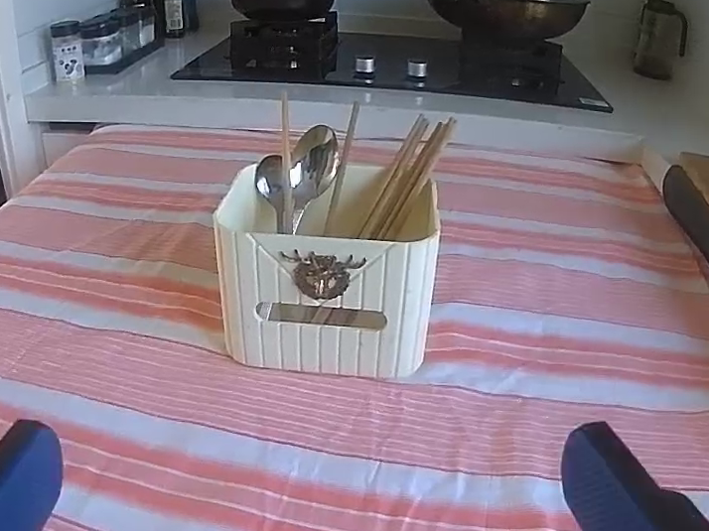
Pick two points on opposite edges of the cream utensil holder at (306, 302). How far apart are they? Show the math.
Physical size ≈ 15.7 cm
Opposite edges: (217, 264), (433, 282)
Apparent size = √((433 - 217)² + (282 - 264)²) = 217 px
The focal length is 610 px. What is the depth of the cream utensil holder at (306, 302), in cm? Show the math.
Distance = focal length · physical size / apparent size = 610 · 15.7 / 217 = 44.1 cm
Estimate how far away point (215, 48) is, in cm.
120.5
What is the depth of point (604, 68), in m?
1.186
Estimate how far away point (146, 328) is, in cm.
52.5
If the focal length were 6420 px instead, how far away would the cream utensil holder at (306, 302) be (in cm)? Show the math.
Distance = focal length · physical size / apparent size = 6420 · 15.7 / 217 = 464.5 cm
